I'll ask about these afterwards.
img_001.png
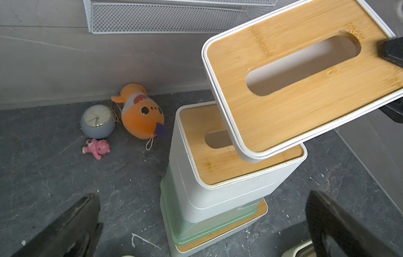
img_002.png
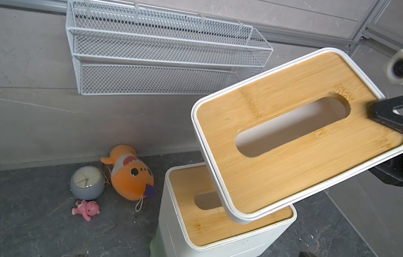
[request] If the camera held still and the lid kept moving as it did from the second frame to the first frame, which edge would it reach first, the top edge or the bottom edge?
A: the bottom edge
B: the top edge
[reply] B
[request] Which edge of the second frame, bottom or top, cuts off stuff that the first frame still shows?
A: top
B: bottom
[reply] B
